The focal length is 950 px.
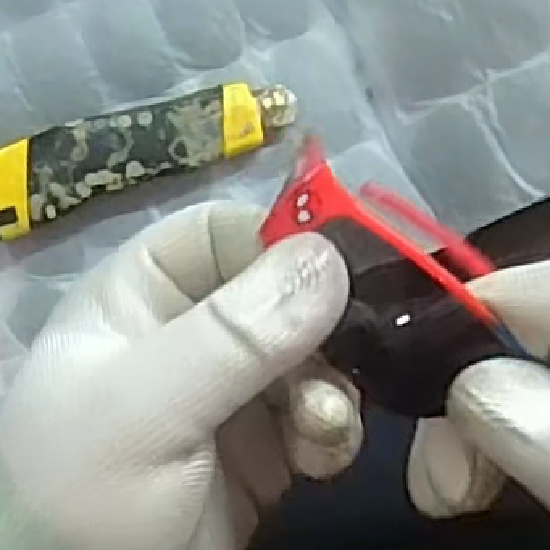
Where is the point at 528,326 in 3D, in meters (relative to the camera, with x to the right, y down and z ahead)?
(0.055, 0.011, 0.221)

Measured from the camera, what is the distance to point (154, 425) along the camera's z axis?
211 mm

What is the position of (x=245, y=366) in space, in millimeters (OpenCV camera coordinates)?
(-7, 20, 214)

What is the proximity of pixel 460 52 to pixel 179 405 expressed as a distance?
0.27 metres

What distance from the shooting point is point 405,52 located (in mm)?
434

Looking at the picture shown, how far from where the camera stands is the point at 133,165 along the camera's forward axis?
409mm

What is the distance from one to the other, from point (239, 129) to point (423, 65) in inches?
3.44

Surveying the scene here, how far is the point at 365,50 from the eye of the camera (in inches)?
17.81

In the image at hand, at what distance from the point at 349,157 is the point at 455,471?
22.7cm

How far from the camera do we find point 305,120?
43.7 centimetres

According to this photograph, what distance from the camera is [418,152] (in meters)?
0.45

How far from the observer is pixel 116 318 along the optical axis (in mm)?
238

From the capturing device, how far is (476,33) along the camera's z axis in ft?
1.37

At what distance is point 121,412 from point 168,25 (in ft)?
0.86

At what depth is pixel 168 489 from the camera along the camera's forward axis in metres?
0.22

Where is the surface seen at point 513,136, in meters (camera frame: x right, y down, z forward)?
(0.102, -0.061, 0.431)
